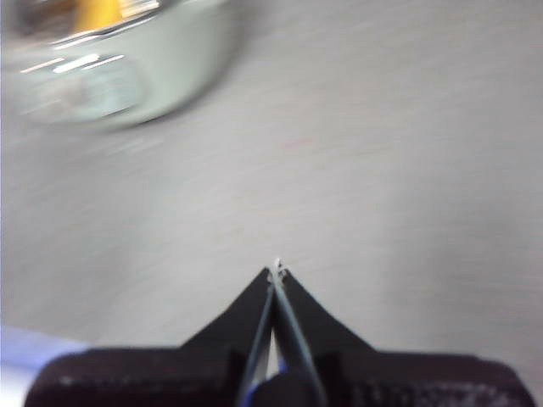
Which one is closer to the lens, the corn at (97, 13) or the pot at (111, 71), in this image? Reply in plain English.
=> Of the corn at (97, 13) and the pot at (111, 71), the lower depth value goes to the pot.
Where along the depth axis is the point at (472, 31), counting from the camera? Reply in plain English.
=> The z-distance from the camera to the point at (472, 31) is 510mm.
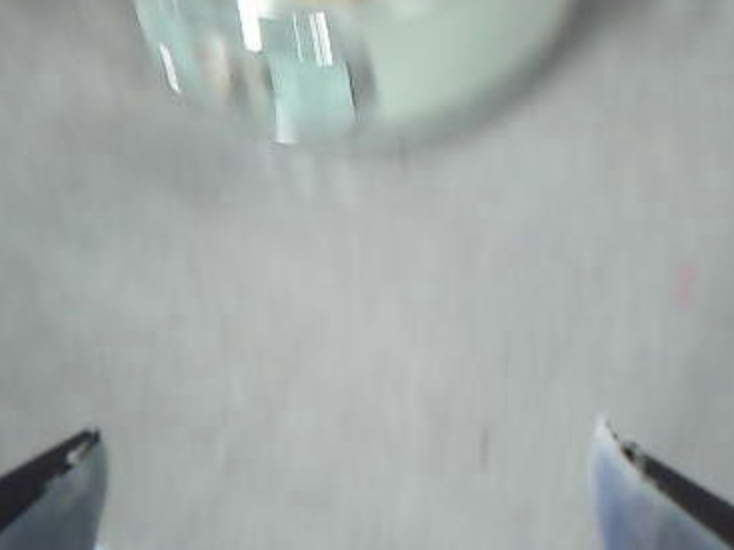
Which one is closer to the lens, the pot at (471, 23) or the point at (421, 259), in this image? Reply in plain English.
=> Of the pot at (471, 23) and the point at (421, 259), the lower depth value goes to the pot at (471, 23).
Where along the depth axis is the point at (65, 401), counting from the camera? Reply in plain English.
=> The z-distance from the camera to the point at (65, 401) is 442mm.
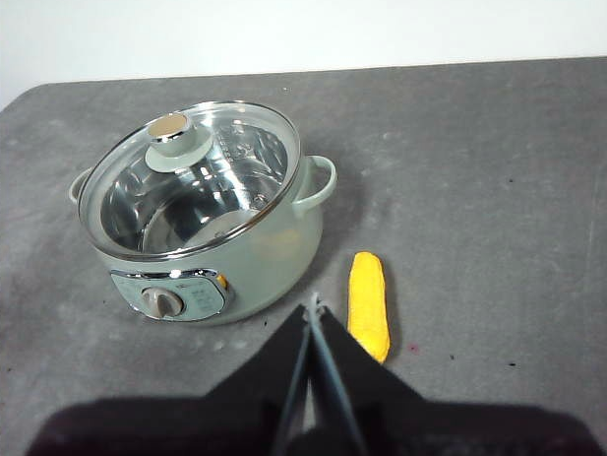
Which one is closer to the lens, the pot at (204, 215) or the corn at (368, 303), in this image? Reply in plain English.
=> Of the pot at (204, 215) and the corn at (368, 303), the lower depth value goes to the corn.
Where along the depth axis is the point at (438, 43), counting from the camera? Reply in plain English.
=> The z-distance from the camera to the point at (438, 43) is 720mm.
